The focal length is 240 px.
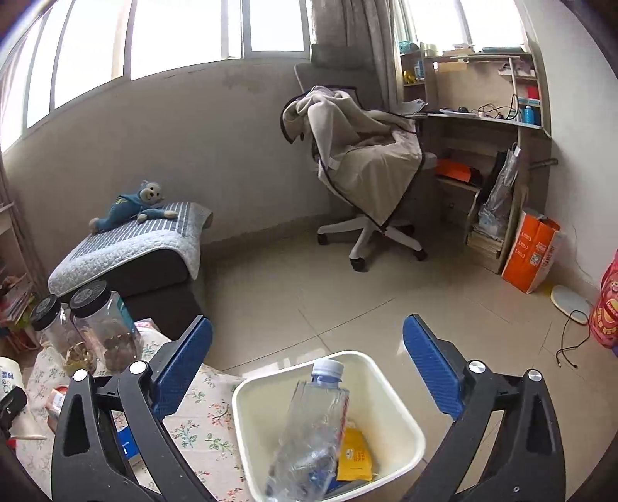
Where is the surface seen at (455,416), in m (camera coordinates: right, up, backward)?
(0.049, -0.055, -0.054)

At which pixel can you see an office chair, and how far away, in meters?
[364, 239], 1.097 meters

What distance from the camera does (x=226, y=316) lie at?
84.0 cm

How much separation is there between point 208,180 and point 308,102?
0.62 m

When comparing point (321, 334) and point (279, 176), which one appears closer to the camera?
point (321, 334)

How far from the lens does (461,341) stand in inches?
24.52

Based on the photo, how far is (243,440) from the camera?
0.753 feet

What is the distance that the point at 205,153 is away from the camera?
1034mm

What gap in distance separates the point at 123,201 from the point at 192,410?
2.791ft

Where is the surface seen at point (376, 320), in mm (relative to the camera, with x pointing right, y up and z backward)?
(231, -232, -773)

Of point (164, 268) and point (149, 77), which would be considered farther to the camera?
point (149, 77)

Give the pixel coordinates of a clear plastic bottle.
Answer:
(313,425)

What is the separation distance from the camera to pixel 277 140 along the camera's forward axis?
1171 millimetres

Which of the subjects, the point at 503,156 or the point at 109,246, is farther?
the point at 503,156

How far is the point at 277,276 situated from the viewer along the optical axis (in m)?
1.06

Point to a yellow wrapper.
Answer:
[355, 456]

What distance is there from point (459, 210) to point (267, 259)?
1277mm

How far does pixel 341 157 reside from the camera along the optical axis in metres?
0.81

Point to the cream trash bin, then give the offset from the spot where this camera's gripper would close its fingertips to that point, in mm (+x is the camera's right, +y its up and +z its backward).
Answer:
(410, 429), offset (132, -197, -101)

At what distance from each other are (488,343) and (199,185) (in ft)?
4.62

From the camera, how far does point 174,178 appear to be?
100.6 cm
